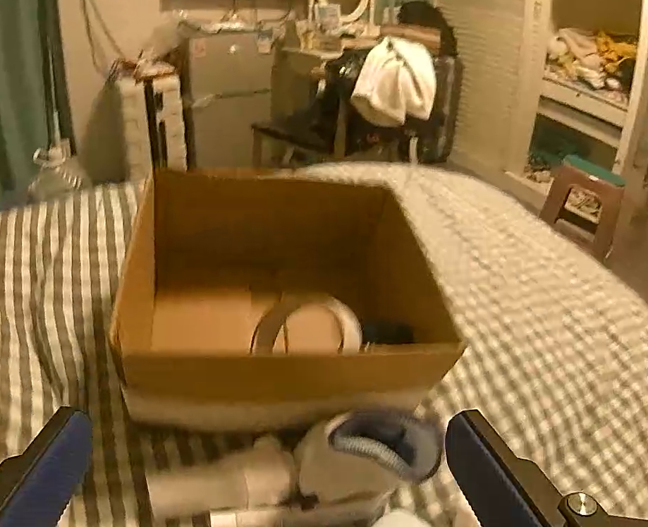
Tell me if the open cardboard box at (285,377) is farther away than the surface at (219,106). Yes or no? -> No
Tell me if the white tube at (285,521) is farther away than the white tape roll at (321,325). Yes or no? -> No
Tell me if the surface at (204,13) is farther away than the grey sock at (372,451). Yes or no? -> Yes
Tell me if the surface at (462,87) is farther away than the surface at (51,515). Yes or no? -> Yes
